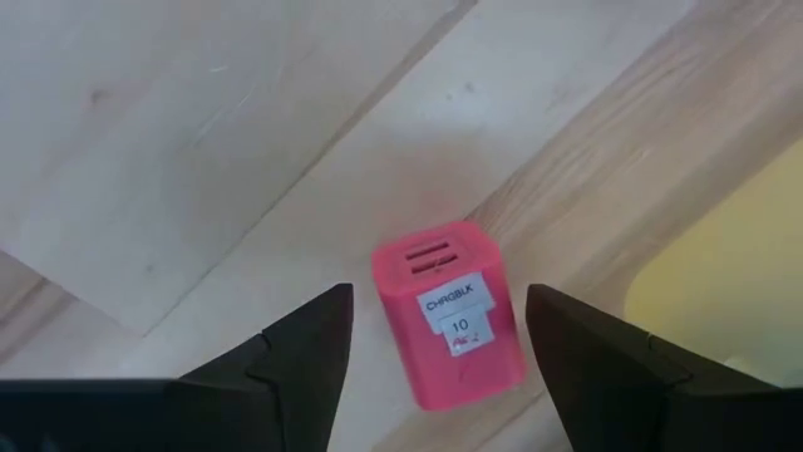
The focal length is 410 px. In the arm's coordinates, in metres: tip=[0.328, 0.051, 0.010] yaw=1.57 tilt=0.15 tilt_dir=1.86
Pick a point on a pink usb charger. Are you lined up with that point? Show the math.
Pink usb charger: pixel (439, 269)
Where the gripper would land: (442, 297)
Gap right in the image ≈ -0.002 m
Gap up in the image ≈ 0.011 m
Image right, in the arm's axes = (cos(yaw), sin(yaw)) = (cos(1.57), sin(1.57)) = (0.001, 1.000)
Image up, in the arm's axes = (-sin(yaw), cos(yaw)) = (-1.000, 0.001)
Move = gap right × image right + gap up × image up = -0.002 × (0.001, 1.000) + 0.011 × (-1.000, 0.001) = (-0.011, -0.002) m
New position = tip + move = (0.328, 0.051) + (-0.011, -0.002) = (0.317, 0.049) m
Distance to move = √((-0.011)² + (-0.002)²) = 0.011 m
Lined up (within 0.02 m)? 0.011 < 0.02, so yes
